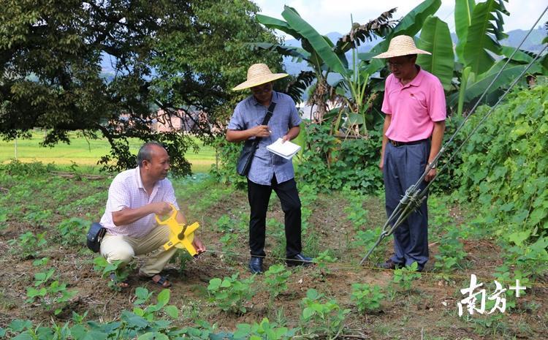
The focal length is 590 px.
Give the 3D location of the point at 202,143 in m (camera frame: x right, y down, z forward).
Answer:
(-2.08, -0.77, 17.12)

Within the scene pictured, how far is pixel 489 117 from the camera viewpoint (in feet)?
28.2

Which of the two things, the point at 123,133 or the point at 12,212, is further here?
the point at 123,133

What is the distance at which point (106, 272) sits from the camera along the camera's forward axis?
3.95 m

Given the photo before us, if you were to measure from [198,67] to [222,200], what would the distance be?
6.15 m

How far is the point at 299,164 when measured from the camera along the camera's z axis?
10.9 meters

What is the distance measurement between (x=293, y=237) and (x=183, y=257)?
3.12 ft

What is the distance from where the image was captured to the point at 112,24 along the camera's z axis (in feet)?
50.8

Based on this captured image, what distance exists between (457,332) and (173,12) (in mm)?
13120

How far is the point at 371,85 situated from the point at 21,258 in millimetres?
8401

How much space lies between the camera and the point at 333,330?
3.28 meters

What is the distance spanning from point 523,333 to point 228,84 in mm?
11720

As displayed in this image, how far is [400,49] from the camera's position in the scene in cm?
448

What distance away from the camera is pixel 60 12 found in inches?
518

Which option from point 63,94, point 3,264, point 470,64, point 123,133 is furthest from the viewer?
point 123,133

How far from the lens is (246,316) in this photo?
375 centimetres

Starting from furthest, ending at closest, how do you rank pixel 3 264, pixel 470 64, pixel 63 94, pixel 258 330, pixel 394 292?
pixel 63 94 > pixel 470 64 > pixel 3 264 > pixel 394 292 > pixel 258 330

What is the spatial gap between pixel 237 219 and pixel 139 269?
2835 millimetres

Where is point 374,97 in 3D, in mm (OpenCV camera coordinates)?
(1960, -1412, 11469)

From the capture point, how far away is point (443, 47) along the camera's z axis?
1092 cm

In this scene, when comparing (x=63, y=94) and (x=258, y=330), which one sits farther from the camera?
(x=63, y=94)

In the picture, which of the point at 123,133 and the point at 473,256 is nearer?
the point at 473,256

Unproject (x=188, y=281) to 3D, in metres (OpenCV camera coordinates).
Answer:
(-0.67, 0.88, 4.63)
